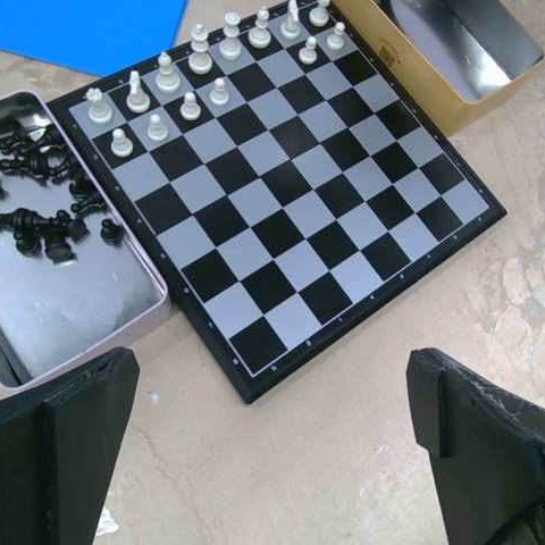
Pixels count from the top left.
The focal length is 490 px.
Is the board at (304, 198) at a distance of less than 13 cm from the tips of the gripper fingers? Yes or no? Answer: No.
